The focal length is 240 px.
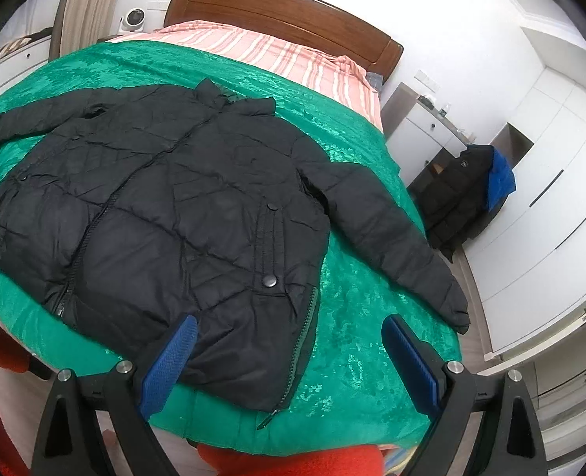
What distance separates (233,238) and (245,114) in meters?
0.404

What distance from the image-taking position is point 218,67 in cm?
73.8

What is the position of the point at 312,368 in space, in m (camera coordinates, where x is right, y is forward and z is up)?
(0.021, 0.230, -0.139)

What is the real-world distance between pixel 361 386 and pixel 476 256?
2.219 metres

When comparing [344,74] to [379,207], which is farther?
[344,74]

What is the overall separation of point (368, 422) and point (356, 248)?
251 millimetres

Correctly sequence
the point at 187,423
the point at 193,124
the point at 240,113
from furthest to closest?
the point at 240,113 → the point at 193,124 → the point at 187,423

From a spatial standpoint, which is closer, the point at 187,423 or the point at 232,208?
the point at 187,423

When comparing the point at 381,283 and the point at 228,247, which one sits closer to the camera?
the point at 228,247

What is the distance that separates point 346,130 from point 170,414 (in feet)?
2.868

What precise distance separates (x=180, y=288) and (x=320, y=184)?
27.2cm

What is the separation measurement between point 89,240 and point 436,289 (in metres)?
0.499

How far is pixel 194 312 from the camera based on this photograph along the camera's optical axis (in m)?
0.178

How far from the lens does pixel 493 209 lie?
1.463 meters

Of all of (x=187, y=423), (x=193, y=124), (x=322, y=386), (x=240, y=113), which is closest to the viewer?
(x=187, y=423)

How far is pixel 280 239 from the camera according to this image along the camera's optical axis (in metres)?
0.276

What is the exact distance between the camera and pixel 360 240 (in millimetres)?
365

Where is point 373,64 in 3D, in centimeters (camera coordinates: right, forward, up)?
(62.9, 144.6, 136.7)

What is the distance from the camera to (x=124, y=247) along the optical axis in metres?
0.175

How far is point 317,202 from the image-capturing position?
37.5 cm

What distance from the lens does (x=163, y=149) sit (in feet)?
1.035

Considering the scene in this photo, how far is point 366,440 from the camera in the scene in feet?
0.627

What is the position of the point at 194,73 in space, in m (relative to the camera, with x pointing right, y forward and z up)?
(-0.317, 0.602, 0.539)
